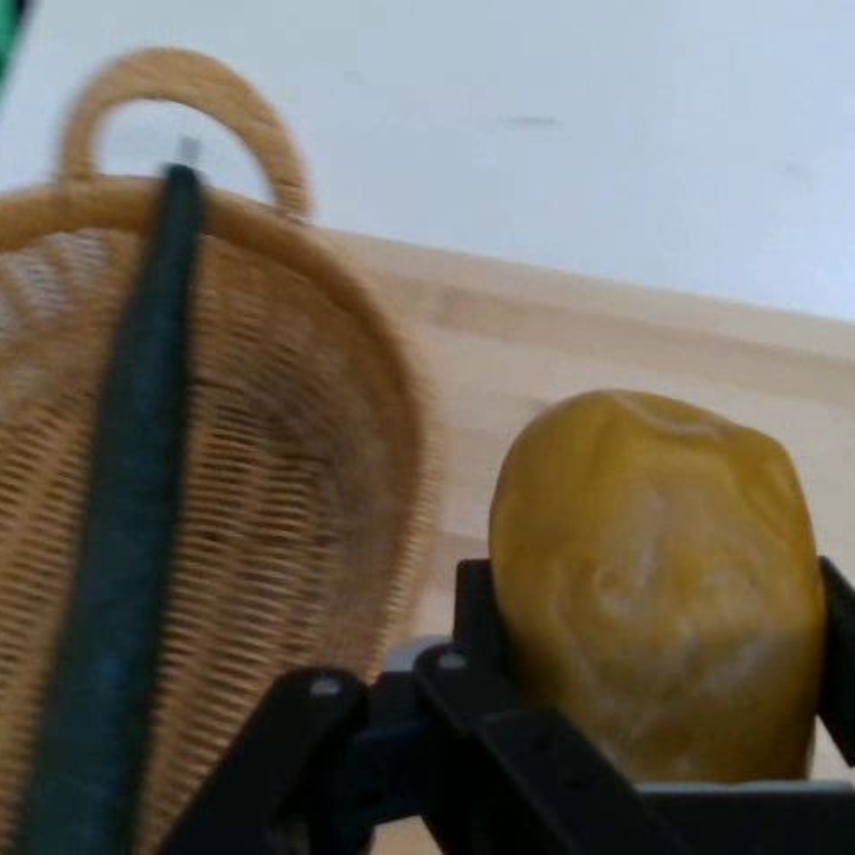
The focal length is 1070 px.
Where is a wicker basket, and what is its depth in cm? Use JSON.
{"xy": [293, 464], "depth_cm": 44.4}
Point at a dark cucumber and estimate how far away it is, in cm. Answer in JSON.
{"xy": [125, 535], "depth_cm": 37.0}
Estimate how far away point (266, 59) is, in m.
0.590
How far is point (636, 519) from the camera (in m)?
0.154
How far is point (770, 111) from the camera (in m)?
0.538
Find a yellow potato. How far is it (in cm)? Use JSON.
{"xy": [654, 581], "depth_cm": 15.0}
